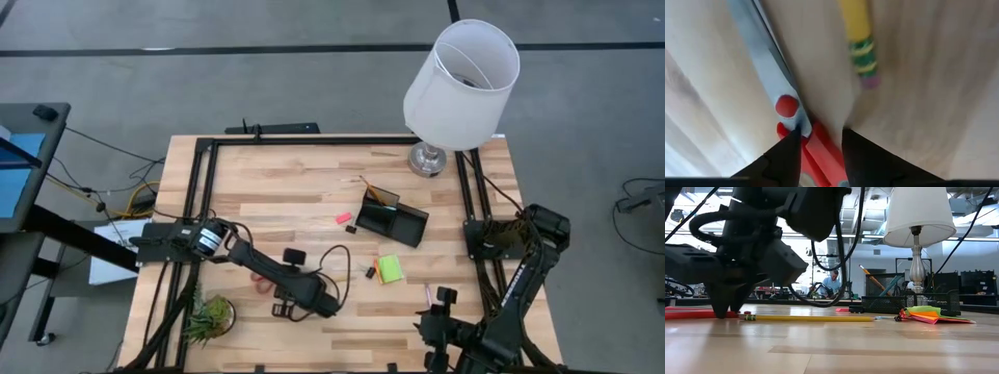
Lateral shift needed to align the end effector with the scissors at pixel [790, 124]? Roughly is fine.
Left 0.02 metres

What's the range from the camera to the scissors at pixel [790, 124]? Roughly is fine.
0.11 metres

